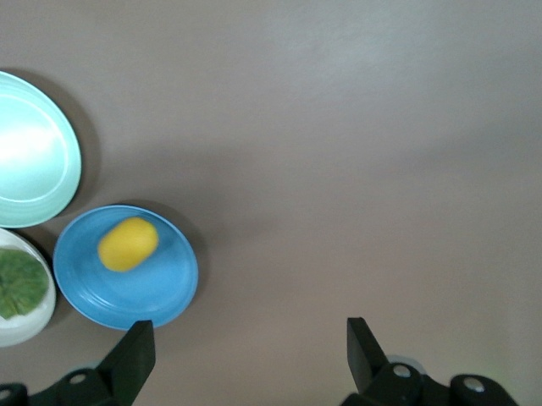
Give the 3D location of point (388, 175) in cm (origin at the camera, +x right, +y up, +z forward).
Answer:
(16.2, 4.1, 46.2)

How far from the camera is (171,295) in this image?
49.6 cm

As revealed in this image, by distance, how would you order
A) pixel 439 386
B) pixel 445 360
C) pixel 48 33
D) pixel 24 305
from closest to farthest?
pixel 439 386 < pixel 48 33 < pixel 24 305 < pixel 445 360

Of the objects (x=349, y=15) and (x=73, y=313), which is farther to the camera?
(x=73, y=313)

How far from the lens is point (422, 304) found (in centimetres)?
53.1

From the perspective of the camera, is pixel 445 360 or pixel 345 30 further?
pixel 445 360

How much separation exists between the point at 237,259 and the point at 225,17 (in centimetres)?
32.4

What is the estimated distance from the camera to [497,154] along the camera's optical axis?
0.460m

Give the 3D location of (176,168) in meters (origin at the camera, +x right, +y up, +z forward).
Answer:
(-0.131, 0.048, 0.445)

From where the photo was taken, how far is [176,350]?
0.536 metres

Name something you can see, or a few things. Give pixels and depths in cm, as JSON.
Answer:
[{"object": "lettuce", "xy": [19, 284], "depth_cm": 45.7}, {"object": "green plate", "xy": [43, 169], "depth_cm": 42.6}, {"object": "beige plate", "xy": [29, 325], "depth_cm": 48.6}]

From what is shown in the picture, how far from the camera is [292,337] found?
1.769 ft

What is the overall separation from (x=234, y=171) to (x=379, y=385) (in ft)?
1.230

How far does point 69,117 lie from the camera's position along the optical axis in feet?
1.367

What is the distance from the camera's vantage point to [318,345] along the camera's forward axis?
1.791 feet

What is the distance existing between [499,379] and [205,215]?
0.596 metres

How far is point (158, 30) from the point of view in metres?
0.391

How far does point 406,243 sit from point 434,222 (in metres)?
0.050
